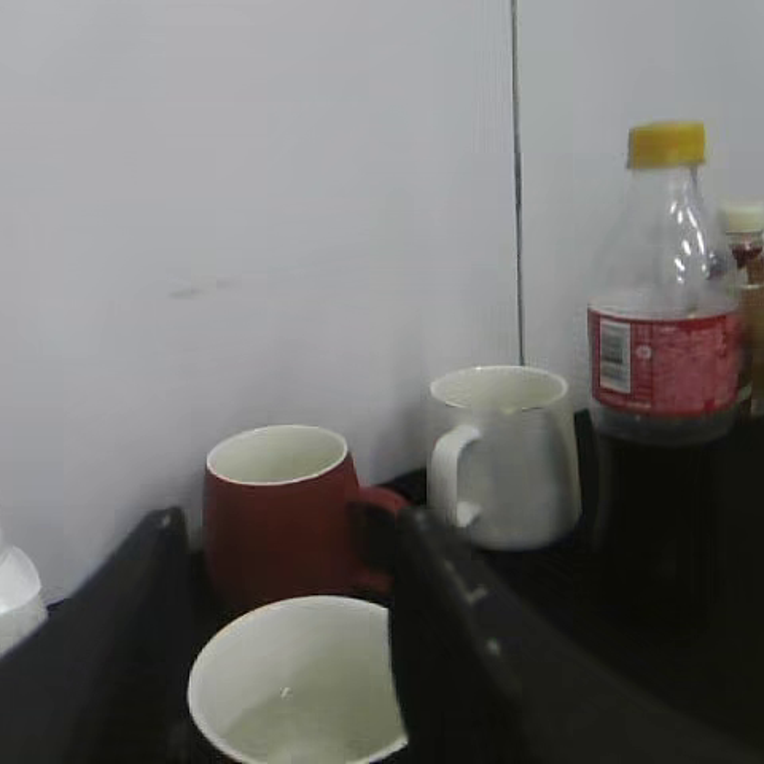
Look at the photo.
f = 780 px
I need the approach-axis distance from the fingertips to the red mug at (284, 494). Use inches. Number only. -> 9.3
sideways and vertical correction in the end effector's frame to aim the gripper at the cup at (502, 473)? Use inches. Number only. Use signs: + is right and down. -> [5.2, 6.0]
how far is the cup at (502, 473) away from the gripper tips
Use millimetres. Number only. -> 362
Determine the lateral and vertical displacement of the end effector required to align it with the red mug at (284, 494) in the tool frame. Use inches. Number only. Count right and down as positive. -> [0.2, 5.0]
